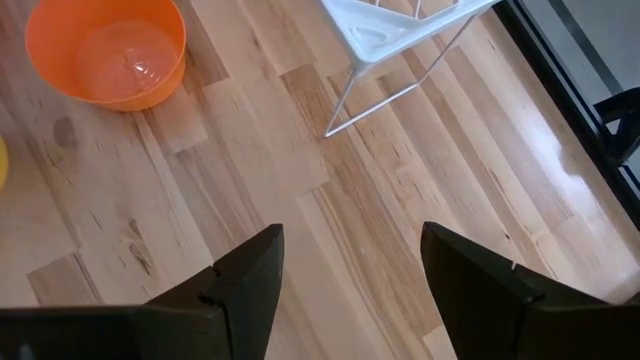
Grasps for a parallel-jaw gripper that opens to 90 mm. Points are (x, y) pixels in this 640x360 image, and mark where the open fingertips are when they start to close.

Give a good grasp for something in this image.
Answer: [[144, 77], [178, 127]]

